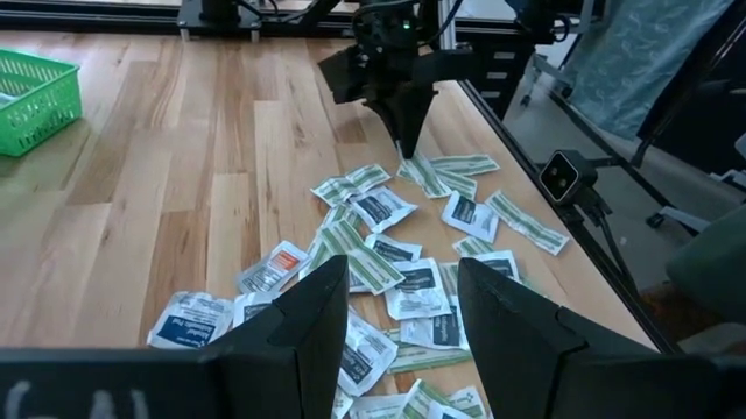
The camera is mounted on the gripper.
Q1. If the camera image were flipped horizontally, on which side of the wipe packet @ (195,318) would the green-and-white strip packet @ (548,239) appear, right or left?
A1. left

Q2. Reading the photo row by row from the bottom, which of the green-and-white strip packet @ (548,239) or the wipe packet @ (195,318) would you reach first?
A2. the wipe packet

Q3. Which way should the gripper move sideways to bump into the wipe packet @ (195,318), right or left, from the camera's view?
A3. left

